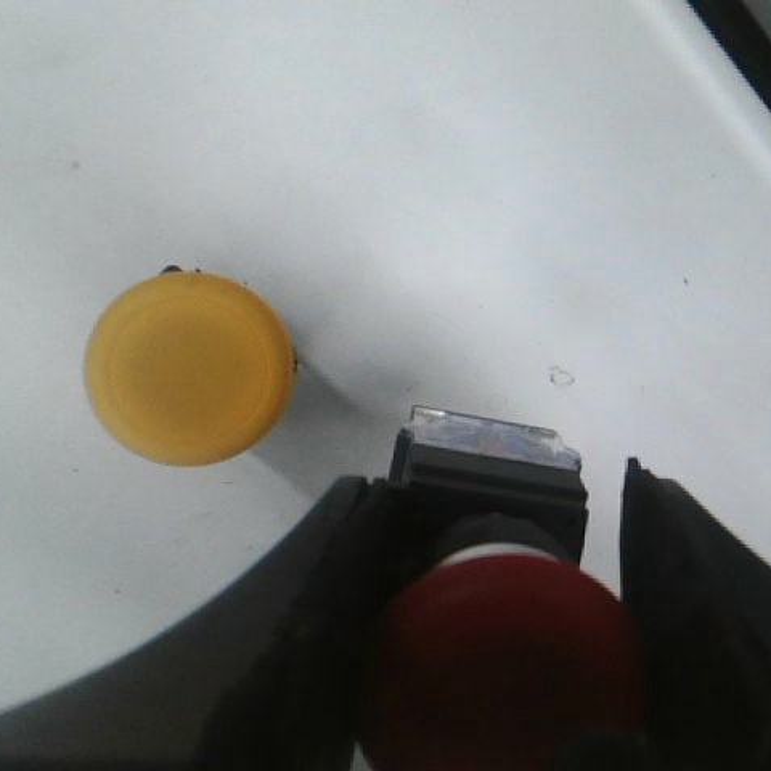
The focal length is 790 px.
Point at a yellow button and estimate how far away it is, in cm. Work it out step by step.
Pixel: (190, 362)
Endpoints: (189, 272), (189, 465)
Span in the image = 465 - 272 = 193 px
True span ≈ 3.8 cm
Depth = focal length · true span / span in the image = 790 · 3.8 / 193 = 15.6 cm
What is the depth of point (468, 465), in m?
0.13
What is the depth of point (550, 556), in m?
0.11
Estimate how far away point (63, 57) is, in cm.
21.0
